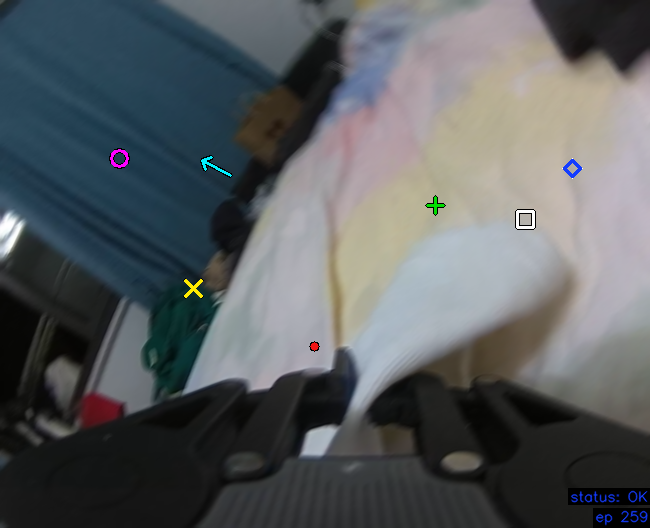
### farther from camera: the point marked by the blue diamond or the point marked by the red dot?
the point marked by the red dot

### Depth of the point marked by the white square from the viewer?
21.4 cm

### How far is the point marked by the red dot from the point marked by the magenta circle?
155.5 cm

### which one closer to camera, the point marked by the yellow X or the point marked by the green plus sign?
the point marked by the green plus sign

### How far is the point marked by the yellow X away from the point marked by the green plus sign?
127.4 cm

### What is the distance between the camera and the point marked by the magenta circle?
146.2 cm

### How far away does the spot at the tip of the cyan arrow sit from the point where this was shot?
165.1 cm

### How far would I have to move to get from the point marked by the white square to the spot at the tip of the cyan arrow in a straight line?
166.8 cm

